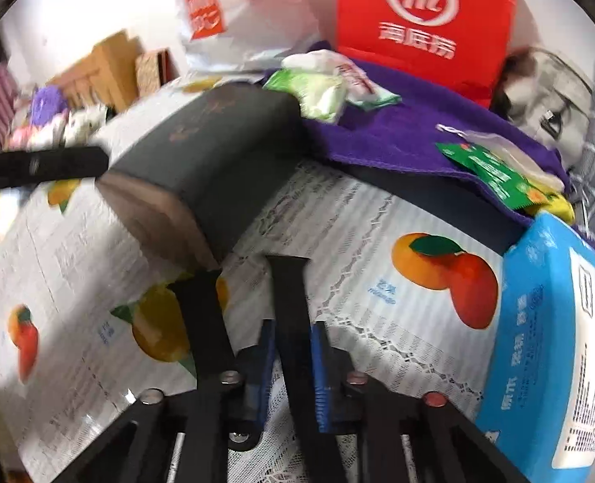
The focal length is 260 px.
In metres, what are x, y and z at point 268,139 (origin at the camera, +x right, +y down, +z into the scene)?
(-0.016, -0.057, 0.136)

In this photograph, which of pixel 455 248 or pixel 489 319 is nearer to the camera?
pixel 489 319

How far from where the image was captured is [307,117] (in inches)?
6.73

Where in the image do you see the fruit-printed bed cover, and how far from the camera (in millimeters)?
(372,246), 154 millimeters

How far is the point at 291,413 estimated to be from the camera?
0.329 feet

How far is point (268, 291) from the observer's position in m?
0.140

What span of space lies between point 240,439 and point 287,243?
0.114m

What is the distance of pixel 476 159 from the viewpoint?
0.593ft

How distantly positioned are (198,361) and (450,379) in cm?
13.4

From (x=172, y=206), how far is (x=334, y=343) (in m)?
0.100

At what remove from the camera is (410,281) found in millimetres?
140

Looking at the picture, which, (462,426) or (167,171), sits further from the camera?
(167,171)

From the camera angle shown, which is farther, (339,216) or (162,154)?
(339,216)

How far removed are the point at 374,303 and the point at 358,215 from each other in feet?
0.200

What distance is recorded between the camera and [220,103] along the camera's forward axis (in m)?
0.142

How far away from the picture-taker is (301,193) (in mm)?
180

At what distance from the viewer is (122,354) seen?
11.4 centimetres

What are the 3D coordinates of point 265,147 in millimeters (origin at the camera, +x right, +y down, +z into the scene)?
(-17, -53, 137)

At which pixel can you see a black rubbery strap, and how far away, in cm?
(301, 355), 11.7 cm
